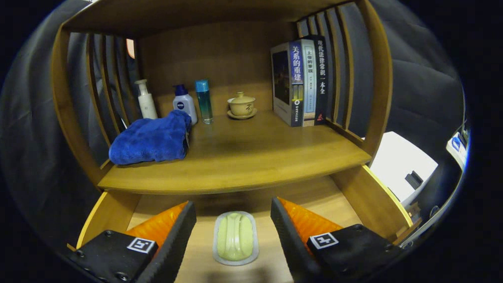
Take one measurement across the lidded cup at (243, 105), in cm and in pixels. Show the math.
Physical size ≈ 7.4 cm
Edges: (228, 105), (254, 105)
Apparent size = 254 - 228 = 26 px
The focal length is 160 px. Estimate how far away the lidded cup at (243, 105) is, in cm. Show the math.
Depth = focal length · physical size / apparent size = 160 · 7.4 / 26 = 45.5 cm
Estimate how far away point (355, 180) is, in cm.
25.2
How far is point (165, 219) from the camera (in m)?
0.102
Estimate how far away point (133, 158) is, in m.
0.265
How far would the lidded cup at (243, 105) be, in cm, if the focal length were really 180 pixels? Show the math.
Depth = focal length · physical size / apparent size = 180 · 7.4 / 26 = 51.2 cm
